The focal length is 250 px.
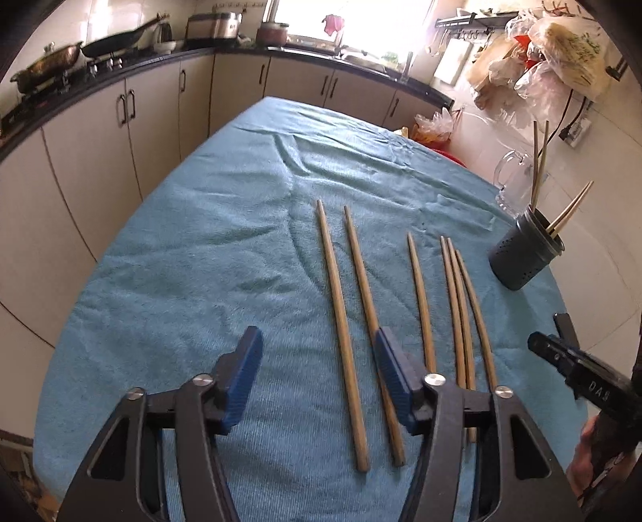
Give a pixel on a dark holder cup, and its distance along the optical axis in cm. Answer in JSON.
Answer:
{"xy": [526, 253], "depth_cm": 23.2}

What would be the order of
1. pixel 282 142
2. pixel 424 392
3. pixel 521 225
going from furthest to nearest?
pixel 282 142 > pixel 521 225 > pixel 424 392

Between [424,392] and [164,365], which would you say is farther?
[164,365]

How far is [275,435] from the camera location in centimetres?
11.7

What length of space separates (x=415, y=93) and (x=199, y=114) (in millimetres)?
1279

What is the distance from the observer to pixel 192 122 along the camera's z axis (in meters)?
1.127

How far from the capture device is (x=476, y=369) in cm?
18.0

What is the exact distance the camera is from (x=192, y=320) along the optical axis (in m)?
0.146

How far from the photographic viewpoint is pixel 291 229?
22.0cm

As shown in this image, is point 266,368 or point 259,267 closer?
point 266,368

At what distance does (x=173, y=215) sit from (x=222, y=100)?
1495 millimetres

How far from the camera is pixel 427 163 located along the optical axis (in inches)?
17.43

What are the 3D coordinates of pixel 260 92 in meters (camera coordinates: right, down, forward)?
(-0.350, -1.035, 1.166)

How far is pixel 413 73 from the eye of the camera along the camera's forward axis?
4.304 feet

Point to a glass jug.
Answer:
[514, 181]

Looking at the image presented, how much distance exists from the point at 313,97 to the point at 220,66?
612 mm

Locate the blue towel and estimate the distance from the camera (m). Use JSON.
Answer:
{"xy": [201, 261], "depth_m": 0.174}

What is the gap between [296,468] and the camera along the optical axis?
0.106 meters

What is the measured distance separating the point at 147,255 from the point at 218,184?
0.363 ft

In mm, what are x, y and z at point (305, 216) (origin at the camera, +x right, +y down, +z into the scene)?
(-13, -49, 236)
